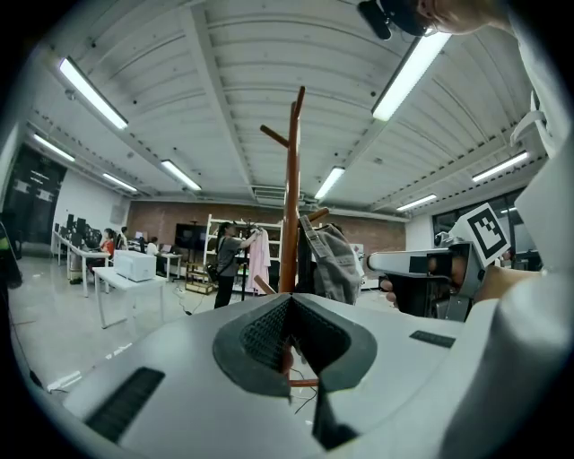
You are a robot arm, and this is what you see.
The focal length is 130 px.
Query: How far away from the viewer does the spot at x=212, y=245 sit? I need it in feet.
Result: about 10.7 feet
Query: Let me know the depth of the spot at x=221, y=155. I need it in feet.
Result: about 7.2 feet
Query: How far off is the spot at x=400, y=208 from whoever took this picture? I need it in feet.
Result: about 10.8 feet
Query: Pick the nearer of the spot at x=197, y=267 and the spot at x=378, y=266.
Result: the spot at x=378, y=266
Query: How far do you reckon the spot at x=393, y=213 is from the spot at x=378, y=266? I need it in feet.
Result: about 17.4 feet
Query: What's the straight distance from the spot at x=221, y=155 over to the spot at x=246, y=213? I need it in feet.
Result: about 6.1 feet
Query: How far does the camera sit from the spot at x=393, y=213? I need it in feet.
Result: about 13.3 feet
